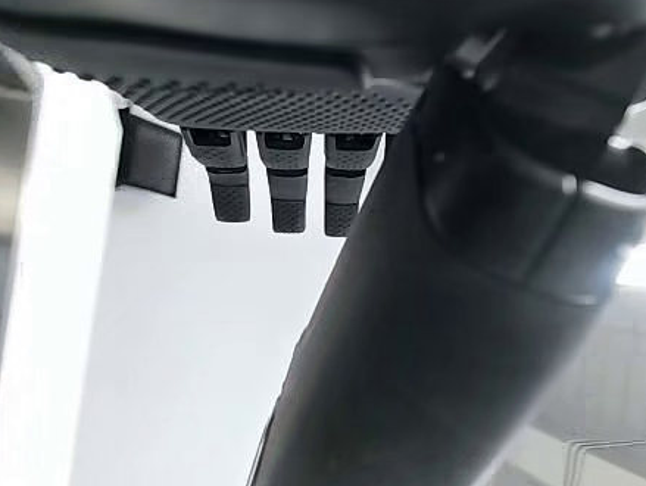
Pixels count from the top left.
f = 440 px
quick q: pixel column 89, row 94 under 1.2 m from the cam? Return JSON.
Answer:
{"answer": true}
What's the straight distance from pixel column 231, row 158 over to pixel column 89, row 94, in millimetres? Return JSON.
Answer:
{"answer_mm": 669}
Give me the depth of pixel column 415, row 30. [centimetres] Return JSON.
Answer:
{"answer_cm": 4.8}
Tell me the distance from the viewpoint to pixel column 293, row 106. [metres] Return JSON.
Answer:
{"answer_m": 0.084}
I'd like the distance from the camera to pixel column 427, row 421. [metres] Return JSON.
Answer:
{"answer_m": 0.061}
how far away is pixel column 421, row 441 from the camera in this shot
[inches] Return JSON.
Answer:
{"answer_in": 2.5}
